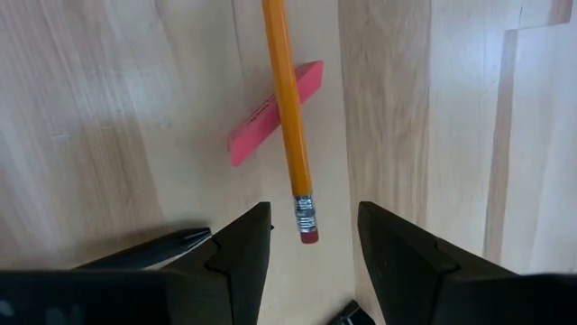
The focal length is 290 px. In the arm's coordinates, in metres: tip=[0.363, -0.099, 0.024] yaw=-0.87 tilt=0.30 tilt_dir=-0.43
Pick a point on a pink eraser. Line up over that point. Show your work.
Pink eraser: at (271, 111)
Spot straight below the gripper: (317, 216)
Error right in the image ~ -0.015 m
Error up in the image ~ 0.039 m
Image right, in the arm's axes = (cos(yaw), sin(yaw)) = (cos(-0.87), sin(-0.87)) = (0.645, -0.764)
Image up, in the arm's axes = (-sin(yaw), cos(yaw)) = (0.764, 0.645)
Move = error right * image right + error up * image up = -0.015 * (0.645, -0.764) + 0.039 * (0.764, 0.645) = (0.020, 0.037) m
New position = tip + move = (0.363, -0.099) + (0.020, 0.037) = (0.383, -0.062) m
Length of the move = sqrt(0.020**2 + 0.037**2) = 0.042 m
Lined up before the move (within 0.02 m)? 0.042 >= 0.02, so no
